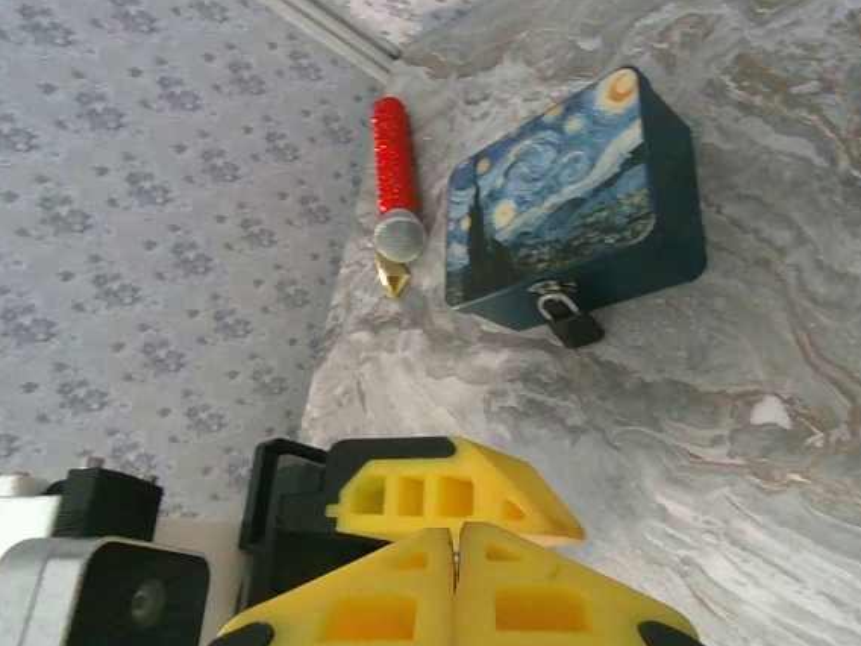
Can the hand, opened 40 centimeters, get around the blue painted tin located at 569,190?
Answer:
Yep
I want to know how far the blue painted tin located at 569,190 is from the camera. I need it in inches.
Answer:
About 15.1 inches
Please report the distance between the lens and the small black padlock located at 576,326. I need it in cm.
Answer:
About 41.9 centimeters
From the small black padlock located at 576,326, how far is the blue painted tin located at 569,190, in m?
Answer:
About 0.095 meters
